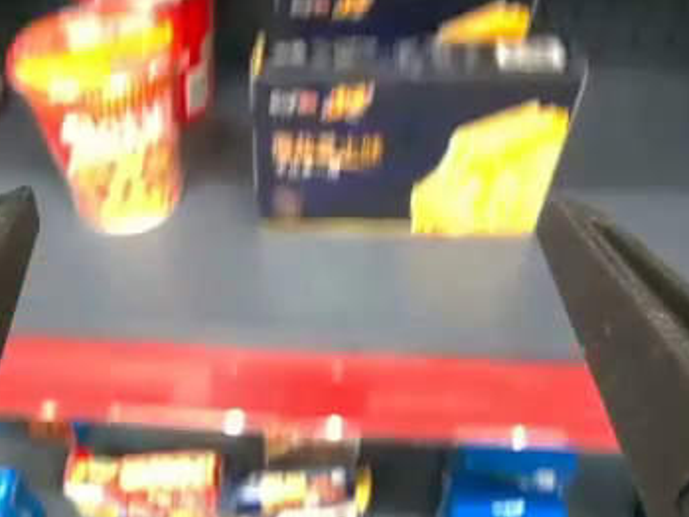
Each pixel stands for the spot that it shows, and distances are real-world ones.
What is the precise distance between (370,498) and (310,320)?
1.430ft

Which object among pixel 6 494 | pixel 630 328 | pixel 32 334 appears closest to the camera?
pixel 630 328

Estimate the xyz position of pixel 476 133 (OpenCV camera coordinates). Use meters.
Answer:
(0.064, -0.063, 0.340)

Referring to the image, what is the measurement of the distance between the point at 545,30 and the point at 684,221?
7.73 inches

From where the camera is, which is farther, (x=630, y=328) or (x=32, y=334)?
(x=32, y=334)

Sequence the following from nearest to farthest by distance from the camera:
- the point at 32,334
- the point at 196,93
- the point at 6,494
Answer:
the point at 32,334 → the point at 196,93 → the point at 6,494

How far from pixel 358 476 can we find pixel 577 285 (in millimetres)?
482

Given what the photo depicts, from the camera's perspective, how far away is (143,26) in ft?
1.085

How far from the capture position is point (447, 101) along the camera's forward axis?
1.068 ft

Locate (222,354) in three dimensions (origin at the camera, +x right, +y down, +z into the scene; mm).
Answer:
(-61, 47, 314)

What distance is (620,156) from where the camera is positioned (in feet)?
1.482

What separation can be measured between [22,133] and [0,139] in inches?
0.62

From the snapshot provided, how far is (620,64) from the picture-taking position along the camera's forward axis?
538 millimetres

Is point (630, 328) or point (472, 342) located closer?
point (630, 328)

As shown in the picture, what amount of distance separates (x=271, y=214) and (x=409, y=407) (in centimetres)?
13.0

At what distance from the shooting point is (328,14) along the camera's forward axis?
40.7cm

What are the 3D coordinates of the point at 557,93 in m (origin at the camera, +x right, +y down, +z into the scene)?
(0.099, -0.078, 0.327)

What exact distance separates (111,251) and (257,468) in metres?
0.308

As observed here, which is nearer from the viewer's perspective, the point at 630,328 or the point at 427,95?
the point at 630,328

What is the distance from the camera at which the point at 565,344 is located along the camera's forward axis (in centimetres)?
33.6

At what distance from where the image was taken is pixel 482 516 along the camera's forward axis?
56.5 centimetres

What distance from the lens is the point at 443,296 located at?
35.1 centimetres

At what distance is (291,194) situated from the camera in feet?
1.182
